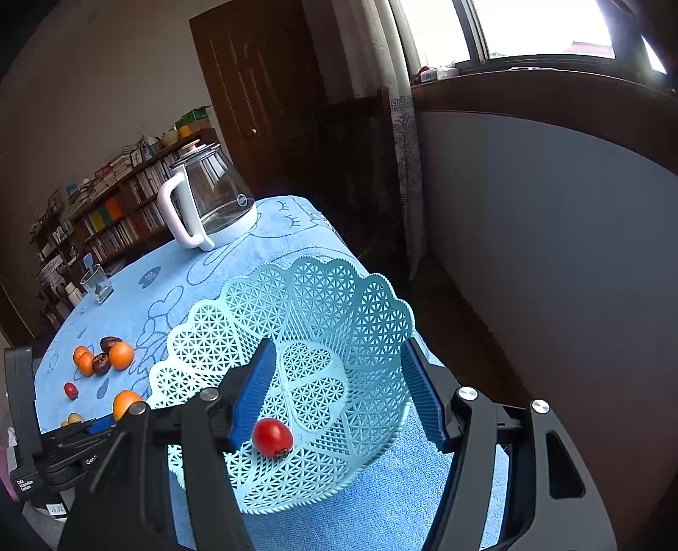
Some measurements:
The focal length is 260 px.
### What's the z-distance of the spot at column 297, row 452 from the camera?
15 centimeters.

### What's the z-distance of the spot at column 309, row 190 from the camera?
188 centimeters.

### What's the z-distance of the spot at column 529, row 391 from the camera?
60 centimeters.

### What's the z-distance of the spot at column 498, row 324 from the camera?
75 centimeters.

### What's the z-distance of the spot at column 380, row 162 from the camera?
104 centimeters.

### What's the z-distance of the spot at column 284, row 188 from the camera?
186 centimeters.

